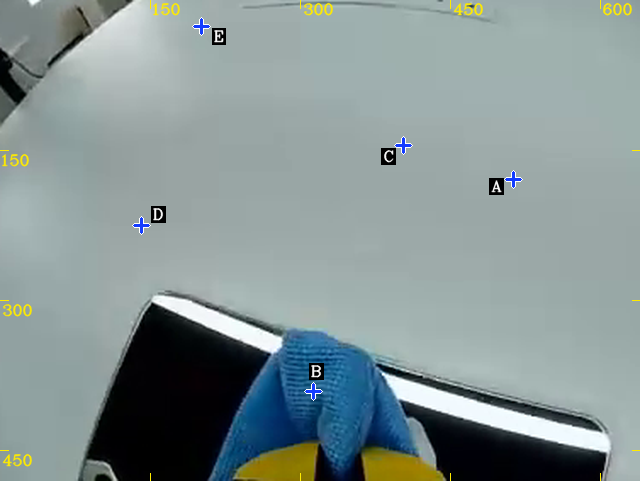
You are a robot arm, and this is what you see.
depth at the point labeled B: 4 in
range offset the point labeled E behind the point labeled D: 7 in
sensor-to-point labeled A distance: 7 in
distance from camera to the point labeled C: 8 in
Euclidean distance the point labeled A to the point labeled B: 6 in
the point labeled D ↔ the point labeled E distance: 13 in
